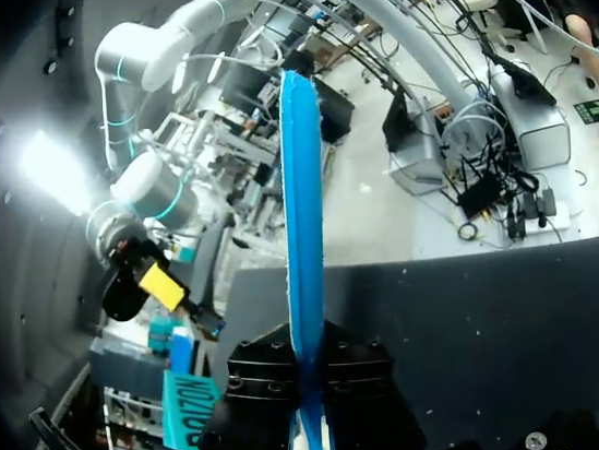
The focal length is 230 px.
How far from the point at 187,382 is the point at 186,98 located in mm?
7395

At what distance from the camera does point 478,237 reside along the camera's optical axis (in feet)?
2.171

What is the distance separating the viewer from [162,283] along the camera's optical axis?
16.5 centimetres

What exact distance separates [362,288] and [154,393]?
196.6 cm

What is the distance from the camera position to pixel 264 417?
53 millimetres

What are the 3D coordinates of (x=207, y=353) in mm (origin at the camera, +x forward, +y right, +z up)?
(1163, -570, -763)

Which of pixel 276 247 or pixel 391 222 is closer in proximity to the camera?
pixel 391 222

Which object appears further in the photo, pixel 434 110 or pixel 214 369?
pixel 434 110

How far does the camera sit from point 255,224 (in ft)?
10.232

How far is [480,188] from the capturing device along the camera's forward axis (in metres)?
0.678

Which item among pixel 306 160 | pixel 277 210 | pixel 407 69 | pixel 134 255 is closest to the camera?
pixel 306 160

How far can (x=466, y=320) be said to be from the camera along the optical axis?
135 mm

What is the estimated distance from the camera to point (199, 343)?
1.149 metres

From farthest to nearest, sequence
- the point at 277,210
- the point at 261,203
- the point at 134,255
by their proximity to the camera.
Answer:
the point at 261,203
the point at 277,210
the point at 134,255

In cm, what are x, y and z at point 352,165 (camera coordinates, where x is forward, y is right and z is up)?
(174.4, 41.5, 47.3)

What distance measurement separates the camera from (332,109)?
1.961 m

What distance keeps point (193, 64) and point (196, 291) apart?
21.159ft

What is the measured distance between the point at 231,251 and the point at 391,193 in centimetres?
100.2

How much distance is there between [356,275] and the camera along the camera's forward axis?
265 millimetres

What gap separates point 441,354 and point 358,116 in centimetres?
223.5

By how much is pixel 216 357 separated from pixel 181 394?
205mm

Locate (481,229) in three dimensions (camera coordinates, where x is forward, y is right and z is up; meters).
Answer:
(0.656, 0.668, -0.004)

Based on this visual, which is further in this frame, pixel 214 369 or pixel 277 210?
pixel 277 210
